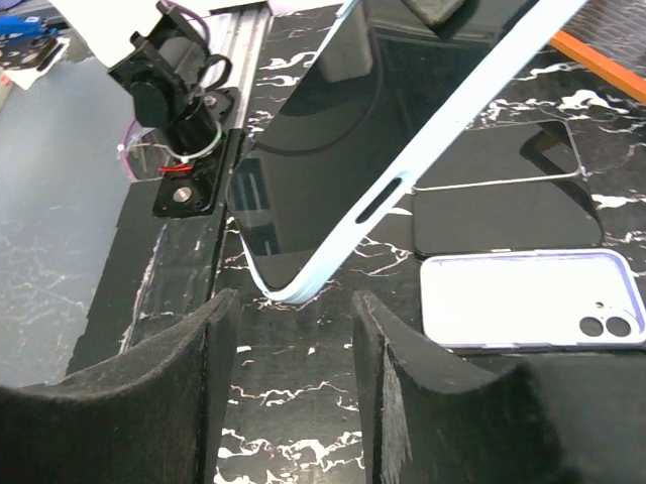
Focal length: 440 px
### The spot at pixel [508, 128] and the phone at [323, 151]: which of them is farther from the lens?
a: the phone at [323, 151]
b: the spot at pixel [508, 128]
b

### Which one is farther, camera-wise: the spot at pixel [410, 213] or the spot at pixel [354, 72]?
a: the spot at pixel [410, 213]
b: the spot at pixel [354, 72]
a

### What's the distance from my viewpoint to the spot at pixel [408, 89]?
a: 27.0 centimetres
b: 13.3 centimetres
b

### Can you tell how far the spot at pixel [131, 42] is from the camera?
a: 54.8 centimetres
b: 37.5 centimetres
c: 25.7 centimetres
b

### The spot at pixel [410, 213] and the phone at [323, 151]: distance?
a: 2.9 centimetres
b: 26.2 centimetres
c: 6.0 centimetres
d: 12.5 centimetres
b

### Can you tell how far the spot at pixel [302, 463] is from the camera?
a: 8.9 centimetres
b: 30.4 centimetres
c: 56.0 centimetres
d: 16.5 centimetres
b

